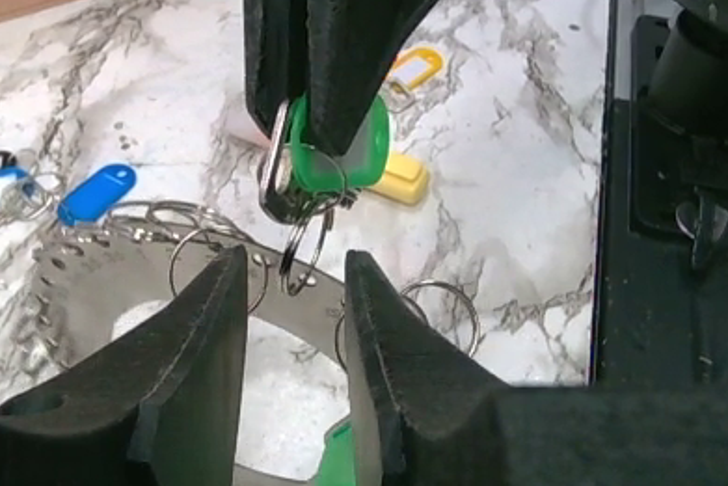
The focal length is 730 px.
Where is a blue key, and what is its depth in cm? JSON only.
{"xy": [108, 185], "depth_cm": 38.8}
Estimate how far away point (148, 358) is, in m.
0.090
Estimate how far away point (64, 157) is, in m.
0.408
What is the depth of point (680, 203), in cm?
38.4
